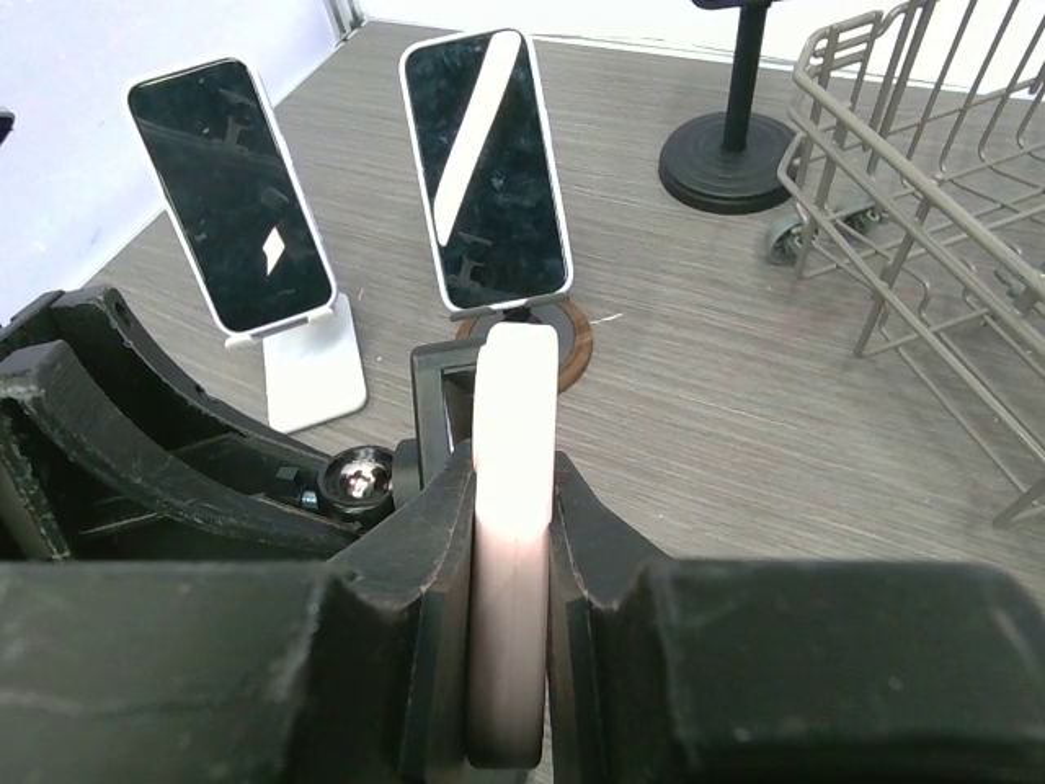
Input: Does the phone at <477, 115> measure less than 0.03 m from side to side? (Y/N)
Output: N
